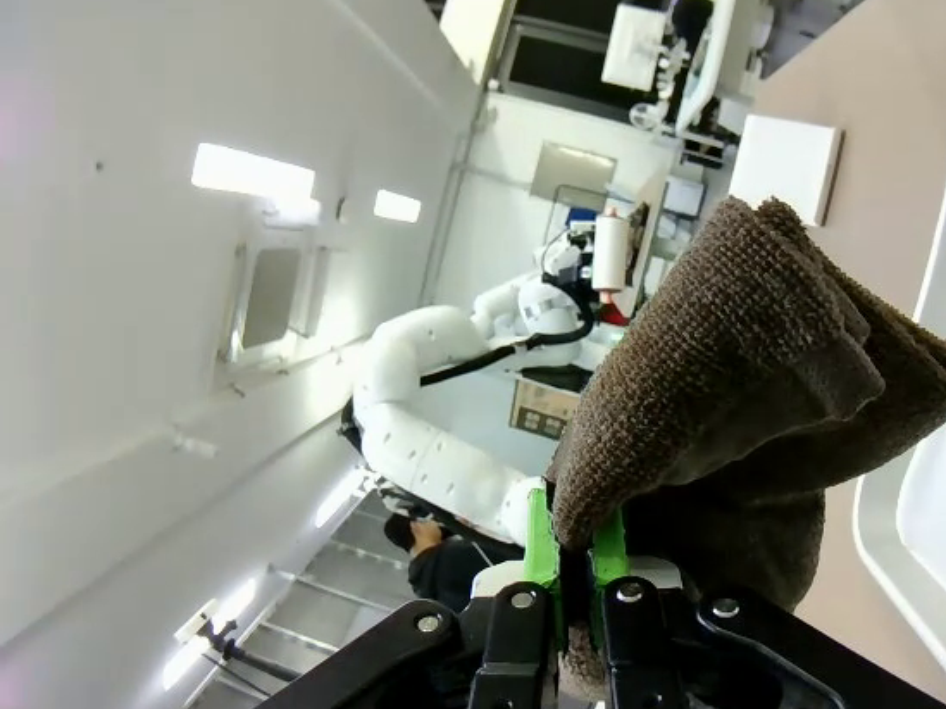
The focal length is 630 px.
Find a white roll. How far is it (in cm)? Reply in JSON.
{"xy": [610, 237], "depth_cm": 87.5}
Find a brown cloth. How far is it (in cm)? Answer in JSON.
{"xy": [764, 382], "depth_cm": 11.0}
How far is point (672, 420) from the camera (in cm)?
11.3
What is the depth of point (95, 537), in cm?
189.3
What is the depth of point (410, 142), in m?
4.55
